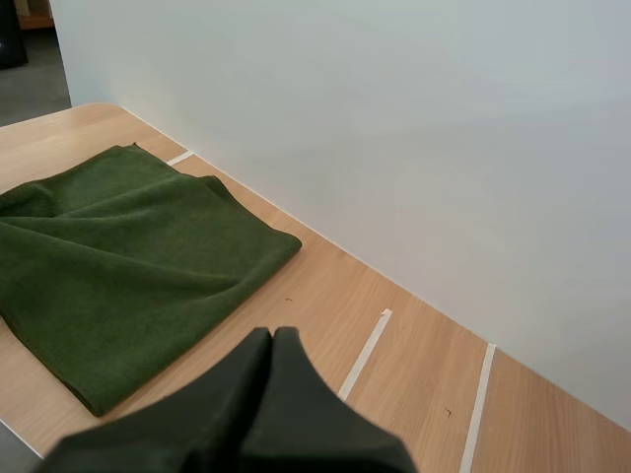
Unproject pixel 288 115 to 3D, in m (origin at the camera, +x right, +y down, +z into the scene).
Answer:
(-0.046, -0.182, 0.559)

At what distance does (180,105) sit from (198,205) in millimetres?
190

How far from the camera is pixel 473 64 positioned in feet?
1.343

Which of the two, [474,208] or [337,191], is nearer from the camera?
[474,208]

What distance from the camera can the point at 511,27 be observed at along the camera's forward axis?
1.235ft

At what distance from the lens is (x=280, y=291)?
21.45 inches

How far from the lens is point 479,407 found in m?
0.508

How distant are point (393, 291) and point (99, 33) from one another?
26.46 inches

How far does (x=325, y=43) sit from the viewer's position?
475 millimetres

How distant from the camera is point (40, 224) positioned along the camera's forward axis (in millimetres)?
482

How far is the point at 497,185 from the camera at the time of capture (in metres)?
0.464

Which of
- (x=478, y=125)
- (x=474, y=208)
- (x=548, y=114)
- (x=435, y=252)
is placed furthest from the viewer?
(x=435, y=252)

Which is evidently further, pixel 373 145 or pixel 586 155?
pixel 373 145

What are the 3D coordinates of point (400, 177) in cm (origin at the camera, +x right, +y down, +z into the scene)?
(11.1, -8.5, 52.3)

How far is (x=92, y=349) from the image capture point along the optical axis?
405 millimetres

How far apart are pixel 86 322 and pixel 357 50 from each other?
44.7cm

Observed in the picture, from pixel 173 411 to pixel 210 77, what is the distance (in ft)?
2.025

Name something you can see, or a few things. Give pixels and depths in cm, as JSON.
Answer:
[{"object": "towel", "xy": [118, 255], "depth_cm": 49.3}]
